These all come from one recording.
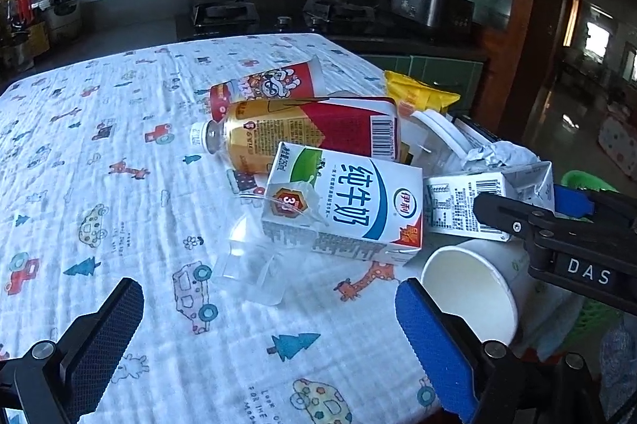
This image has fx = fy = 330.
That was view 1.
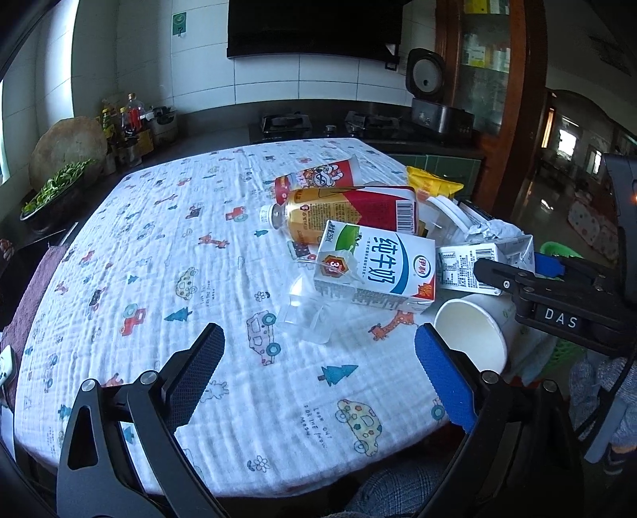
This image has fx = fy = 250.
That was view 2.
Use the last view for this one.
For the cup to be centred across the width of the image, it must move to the left.
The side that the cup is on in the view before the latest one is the right.
